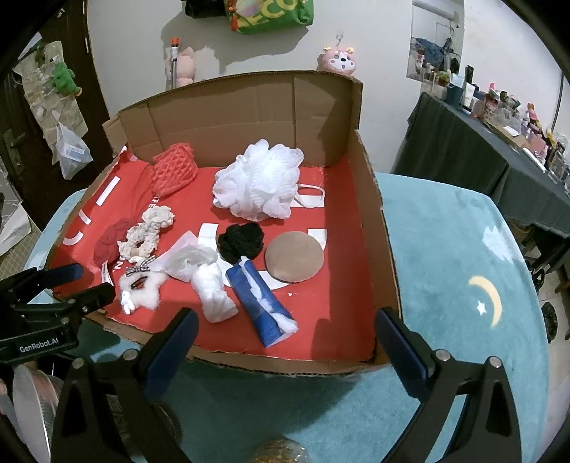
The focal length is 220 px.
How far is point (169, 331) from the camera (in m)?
0.079
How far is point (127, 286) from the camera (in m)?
0.171
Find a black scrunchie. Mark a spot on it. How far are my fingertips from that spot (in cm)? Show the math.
Where the fingertips would meet: at (287, 307), depth ≈ 12.9 cm
Black scrunchie: at (240, 240), depth ≈ 18.5 cm
Ahead = object depth − fingertip depth = 18.5 − 12.9 = 5.6 cm
Right of the fingertips ≈ -4.0 cm
Down from the fingertips ≈ -4.3 cm
Straight-line distance = √(ahead² + right² + down²) = √(5.6² + (-4.0)² + (-4.3)²) = 8.1 cm
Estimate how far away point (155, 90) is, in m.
0.806
